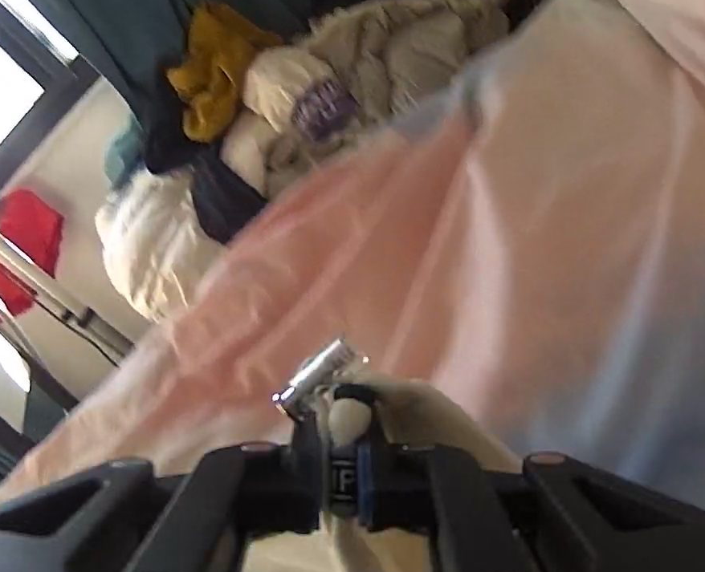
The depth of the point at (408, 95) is 1.034 m.
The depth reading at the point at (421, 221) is 0.456 m.
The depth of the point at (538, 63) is 0.493 m.
